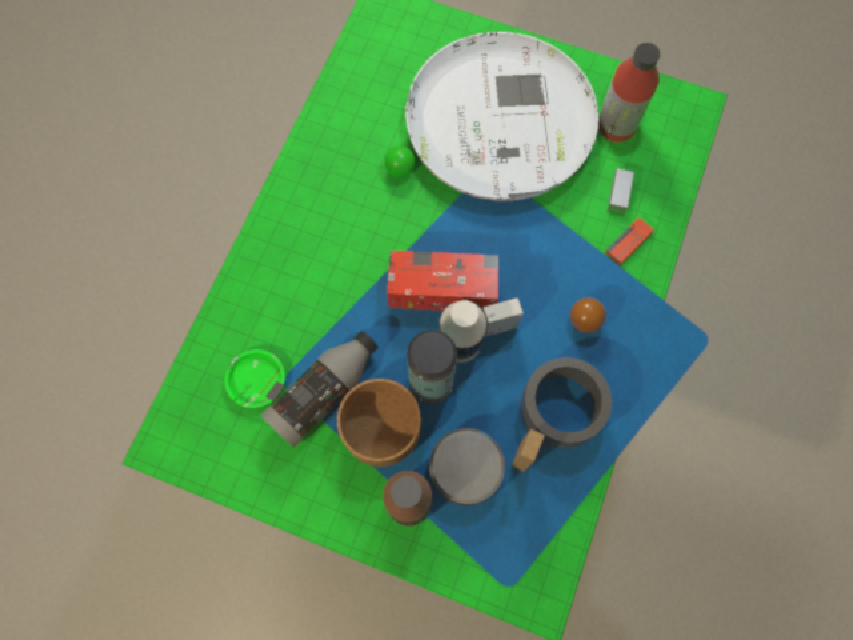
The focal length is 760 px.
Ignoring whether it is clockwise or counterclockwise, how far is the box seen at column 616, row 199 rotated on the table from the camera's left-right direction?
76°
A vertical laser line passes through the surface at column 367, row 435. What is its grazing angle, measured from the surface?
90°
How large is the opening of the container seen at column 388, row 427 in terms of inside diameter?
87 mm
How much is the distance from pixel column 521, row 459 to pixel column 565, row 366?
126 mm
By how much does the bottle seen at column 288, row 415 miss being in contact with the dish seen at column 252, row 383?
11 mm
